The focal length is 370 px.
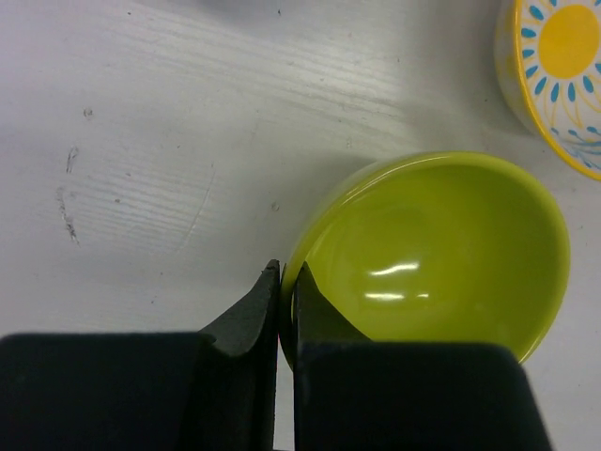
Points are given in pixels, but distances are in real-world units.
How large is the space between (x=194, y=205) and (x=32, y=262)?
8.2cm

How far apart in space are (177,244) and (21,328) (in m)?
0.088

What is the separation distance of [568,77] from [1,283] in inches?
11.31

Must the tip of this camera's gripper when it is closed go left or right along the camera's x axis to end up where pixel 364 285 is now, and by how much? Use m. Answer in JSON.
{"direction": "right", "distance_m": 0.036}

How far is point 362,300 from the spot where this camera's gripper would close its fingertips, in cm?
4.3

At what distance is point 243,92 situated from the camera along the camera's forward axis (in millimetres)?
164

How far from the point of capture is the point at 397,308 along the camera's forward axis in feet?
0.575

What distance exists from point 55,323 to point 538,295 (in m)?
0.223

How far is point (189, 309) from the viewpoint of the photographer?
0.615ft

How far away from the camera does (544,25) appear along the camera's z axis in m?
0.164

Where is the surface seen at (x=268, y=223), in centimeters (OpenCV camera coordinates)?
(-1.9, -0.3, 18.1)

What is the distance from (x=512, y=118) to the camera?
0.183 metres

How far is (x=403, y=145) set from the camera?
0.180 meters

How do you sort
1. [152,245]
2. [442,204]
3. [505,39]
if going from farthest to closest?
[152,245]
[442,204]
[505,39]

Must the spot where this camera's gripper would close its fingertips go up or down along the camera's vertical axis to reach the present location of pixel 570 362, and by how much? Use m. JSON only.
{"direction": "down", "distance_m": 0.060}

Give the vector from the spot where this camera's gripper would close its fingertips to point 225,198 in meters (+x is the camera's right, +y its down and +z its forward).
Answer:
(-0.030, -0.039, 0.027)

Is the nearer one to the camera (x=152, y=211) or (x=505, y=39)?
(x=505, y=39)

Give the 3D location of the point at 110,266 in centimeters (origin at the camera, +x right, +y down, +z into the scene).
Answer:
(-9.5, 1.8, 17.7)

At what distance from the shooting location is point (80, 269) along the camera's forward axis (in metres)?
0.175

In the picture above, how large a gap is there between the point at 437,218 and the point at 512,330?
0.057 meters

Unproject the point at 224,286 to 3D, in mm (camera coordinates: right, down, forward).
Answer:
(-42, 29, 187)

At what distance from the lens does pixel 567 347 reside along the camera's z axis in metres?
0.226

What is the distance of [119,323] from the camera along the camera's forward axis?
0.185 metres

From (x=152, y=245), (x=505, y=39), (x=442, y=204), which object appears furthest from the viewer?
(x=152, y=245)

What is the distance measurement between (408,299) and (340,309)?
0.294 ft

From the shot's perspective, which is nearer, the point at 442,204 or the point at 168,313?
the point at 442,204
